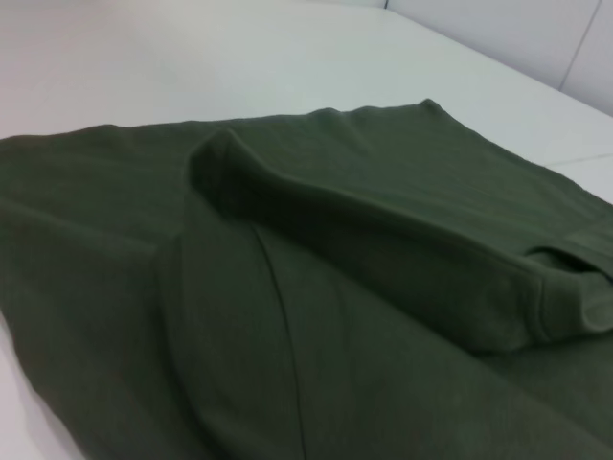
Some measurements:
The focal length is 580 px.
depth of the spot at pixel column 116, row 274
314 millimetres, roughly.

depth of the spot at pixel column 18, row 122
441 millimetres, roughly.

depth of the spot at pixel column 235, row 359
281 millimetres, roughly.

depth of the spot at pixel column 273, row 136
509 millimetres, roughly.

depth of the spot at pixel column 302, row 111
587 millimetres, roughly.

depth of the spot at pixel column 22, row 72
520 millimetres, roughly.

